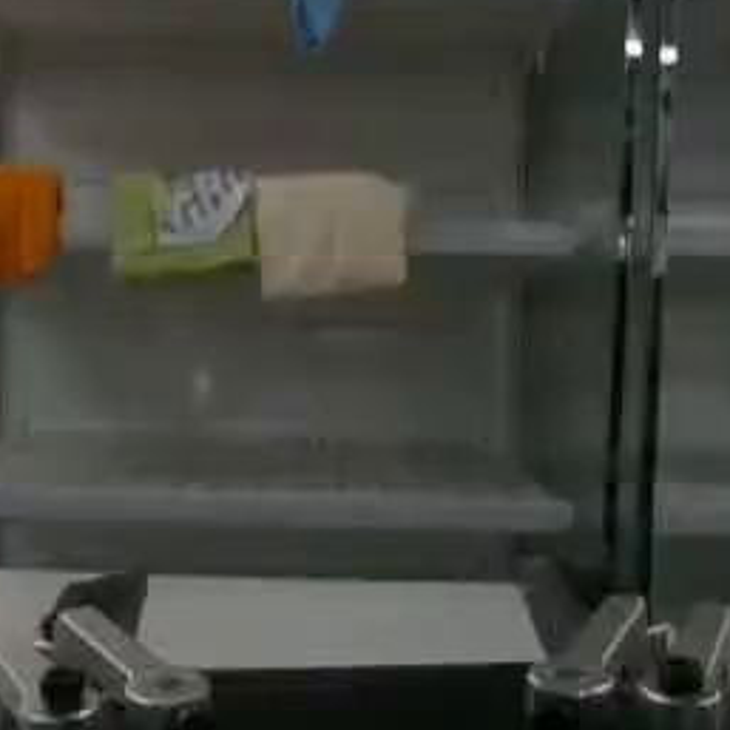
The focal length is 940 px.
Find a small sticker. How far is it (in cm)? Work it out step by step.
Position in the image: (208, 194)
Endpoints: (160, 208), (242, 208)
Size in the image = 242 - 160 = 82 px
Physical size: about 10.7 cm
Depth = focal length * physical size / size in the image = 940 * 10.7 / 82 = 122.7 cm
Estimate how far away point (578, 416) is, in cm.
131.0
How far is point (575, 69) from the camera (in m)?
1.289
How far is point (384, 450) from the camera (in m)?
1.530
